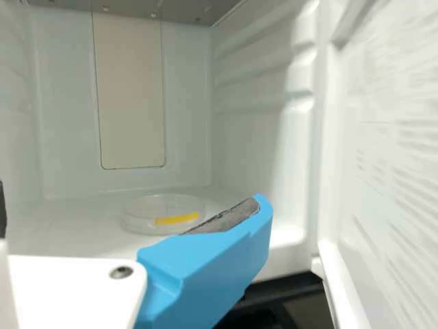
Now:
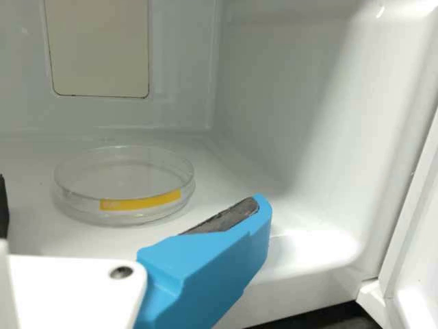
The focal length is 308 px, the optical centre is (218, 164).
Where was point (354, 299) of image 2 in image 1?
[309, 268]
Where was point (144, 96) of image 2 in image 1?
[162, 165]
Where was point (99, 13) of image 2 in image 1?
[132, 114]
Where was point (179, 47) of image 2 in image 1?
[185, 130]
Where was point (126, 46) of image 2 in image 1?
[150, 133]
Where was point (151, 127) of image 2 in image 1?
[168, 186]
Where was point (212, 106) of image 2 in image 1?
[211, 168]
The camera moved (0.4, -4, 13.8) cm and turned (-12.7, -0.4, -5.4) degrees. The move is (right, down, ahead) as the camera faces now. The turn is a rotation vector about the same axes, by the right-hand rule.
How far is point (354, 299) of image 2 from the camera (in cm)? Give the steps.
Match in image 1: (309, 268)
Lens distortion: small
Corrected for the turn = (309, 268) rotated by (12.7, 0.4, 5.4) degrees = (300, 204)
Shift in y = 204 - 299 = -95 px
Pixels from centre = 204 - 164 = 40 px
Depth = (focal length × move down - pixels from centre × move ahead) / shift = (308 × (-4) - 40 × 13.8) / (-95) = (-1232 - 552) / (-95) = -1784 / (-95) = 18.8 cm
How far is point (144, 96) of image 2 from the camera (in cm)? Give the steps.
Match in image 1: (162, 165)
Lens distortion: small
Corrected for the turn = (162, 165) rotated by (12.7, 0.4, 5.4) degrees = (166, 90)
Shift in x = 166 - 144 = 22 px
Pixels from centre = 166 - 218 = -52 px
Depth = (focal length × move right - pixels from centre × move ahead) / shift = (308 × 0.4 - (-52) × 13.8) / 22 = (123.2 - (-717.6)) / 22 = 840.8 / 22 = 38.2 cm
